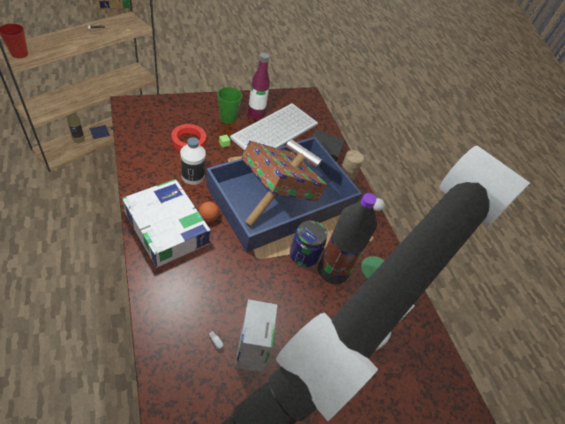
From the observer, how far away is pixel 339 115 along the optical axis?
9.291 ft

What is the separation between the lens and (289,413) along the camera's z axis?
532mm

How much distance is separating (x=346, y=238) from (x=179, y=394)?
1.639ft

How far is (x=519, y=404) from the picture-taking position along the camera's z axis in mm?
1814

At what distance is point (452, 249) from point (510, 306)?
1.792 m

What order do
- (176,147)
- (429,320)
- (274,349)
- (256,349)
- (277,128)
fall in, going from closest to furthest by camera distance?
(256,349) < (274,349) < (429,320) < (176,147) < (277,128)

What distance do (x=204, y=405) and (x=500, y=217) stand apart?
2.181 meters

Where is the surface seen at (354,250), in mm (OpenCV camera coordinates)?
(171, 91, 1003)

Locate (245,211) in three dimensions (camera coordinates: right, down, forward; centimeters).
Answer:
(-10.7, -0.1, 123.1)

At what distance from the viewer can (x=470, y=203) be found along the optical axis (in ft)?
2.108

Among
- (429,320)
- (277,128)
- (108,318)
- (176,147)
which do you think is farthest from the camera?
(108,318)

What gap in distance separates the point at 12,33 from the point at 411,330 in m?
1.890

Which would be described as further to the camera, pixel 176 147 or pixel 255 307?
pixel 176 147

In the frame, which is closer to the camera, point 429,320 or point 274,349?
point 274,349

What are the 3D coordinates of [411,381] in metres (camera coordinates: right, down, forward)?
(0.308, 0.403, 1.007)

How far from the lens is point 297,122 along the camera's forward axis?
149.5cm

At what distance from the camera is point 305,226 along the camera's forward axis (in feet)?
3.603

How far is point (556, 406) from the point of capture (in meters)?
1.834

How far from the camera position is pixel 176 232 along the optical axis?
3.523 feet

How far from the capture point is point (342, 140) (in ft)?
4.778

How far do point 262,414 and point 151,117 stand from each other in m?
1.121

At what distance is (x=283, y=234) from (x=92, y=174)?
4.703ft

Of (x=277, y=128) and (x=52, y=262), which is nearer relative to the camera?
(x=277, y=128)
